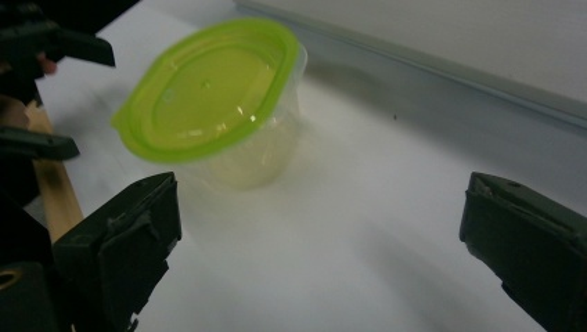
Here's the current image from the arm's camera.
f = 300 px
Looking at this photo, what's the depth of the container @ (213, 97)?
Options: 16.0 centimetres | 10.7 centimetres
16.0 centimetres

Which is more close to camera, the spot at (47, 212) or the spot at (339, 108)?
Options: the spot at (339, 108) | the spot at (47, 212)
the spot at (339, 108)

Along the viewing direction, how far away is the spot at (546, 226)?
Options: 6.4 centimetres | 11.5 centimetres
6.4 centimetres

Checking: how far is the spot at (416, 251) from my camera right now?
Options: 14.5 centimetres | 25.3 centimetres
14.5 centimetres

